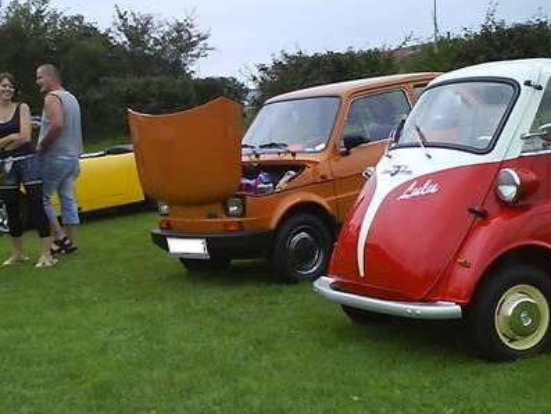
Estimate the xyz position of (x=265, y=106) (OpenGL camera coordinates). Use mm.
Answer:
(-97, 998, -8141)

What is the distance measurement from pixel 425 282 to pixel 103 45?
28.5 metres

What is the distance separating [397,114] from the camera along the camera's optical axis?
24.6ft

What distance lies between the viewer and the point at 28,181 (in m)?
7.78

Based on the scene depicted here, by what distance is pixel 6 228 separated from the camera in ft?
35.6

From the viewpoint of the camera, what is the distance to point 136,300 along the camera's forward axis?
20.9ft

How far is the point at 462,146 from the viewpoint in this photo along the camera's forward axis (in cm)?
494

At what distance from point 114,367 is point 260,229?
2147 mm

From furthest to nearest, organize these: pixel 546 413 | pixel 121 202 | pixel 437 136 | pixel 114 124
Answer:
pixel 114 124 → pixel 121 202 → pixel 437 136 → pixel 546 413

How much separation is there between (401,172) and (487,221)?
722mm

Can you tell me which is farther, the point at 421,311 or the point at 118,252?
the point at 118,252

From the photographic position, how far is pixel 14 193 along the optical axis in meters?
7.70

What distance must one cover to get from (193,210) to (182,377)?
7.92 feet

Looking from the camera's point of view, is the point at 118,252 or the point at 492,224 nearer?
the point at 492,224

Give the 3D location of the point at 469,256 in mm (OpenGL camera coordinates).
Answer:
(1040, -263, -4430)

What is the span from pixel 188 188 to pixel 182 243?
0.55 metres

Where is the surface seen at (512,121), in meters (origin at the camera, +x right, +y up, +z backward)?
(1.38, 0.50, -4.82)

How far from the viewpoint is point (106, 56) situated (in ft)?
102

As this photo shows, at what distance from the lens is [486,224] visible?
4.52 meters

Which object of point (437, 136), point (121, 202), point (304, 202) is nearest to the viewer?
point (437, 136)

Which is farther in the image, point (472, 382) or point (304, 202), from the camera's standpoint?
point (304, 202)

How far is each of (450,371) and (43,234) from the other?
4710mm

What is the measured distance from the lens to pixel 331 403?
4009 millimetres
